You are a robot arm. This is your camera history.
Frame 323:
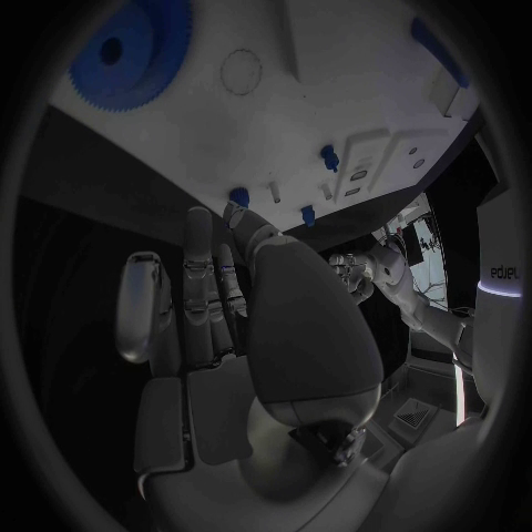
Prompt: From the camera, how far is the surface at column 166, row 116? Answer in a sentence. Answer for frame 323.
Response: The scene depth at the surface at column 166, row 116 is 6.4 centimetres.

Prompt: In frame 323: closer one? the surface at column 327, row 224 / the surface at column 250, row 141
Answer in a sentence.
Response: From the camera's viewpoint, the closer of the surface at column 327, row 224 and the surface at column 250, row 141 is the surface at column 250, row 141.

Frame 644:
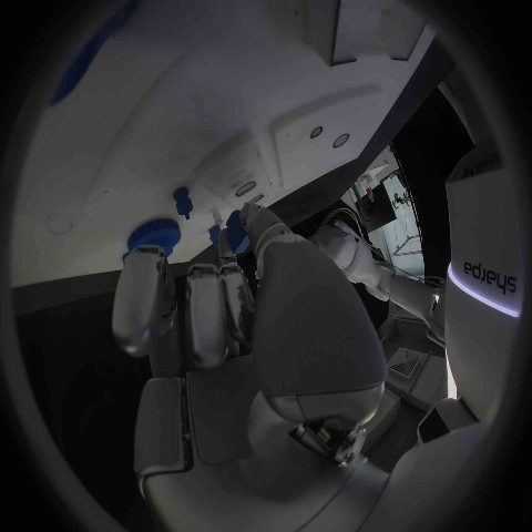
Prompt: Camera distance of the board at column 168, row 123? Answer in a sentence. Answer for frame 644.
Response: The distance from the camera to the board at column 168, row 123 is 5.8 centimetres.

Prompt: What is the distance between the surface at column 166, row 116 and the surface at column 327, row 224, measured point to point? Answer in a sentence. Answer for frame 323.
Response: Measured in 3D, the distance from the surface at column 166, row 116 to the surface at column 327, row 224 is 35.8 centimetres.

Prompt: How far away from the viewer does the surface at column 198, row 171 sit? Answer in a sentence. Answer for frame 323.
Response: The estimated depth of the surface at column 198, row 171 from the camera is 11.5 centimetres.

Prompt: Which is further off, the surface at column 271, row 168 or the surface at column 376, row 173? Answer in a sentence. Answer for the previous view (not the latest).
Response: Between the surface at column 271, row 168 and the surface at column 376, row 173, the one lying at greater depth is the surface at column 376, row 173.

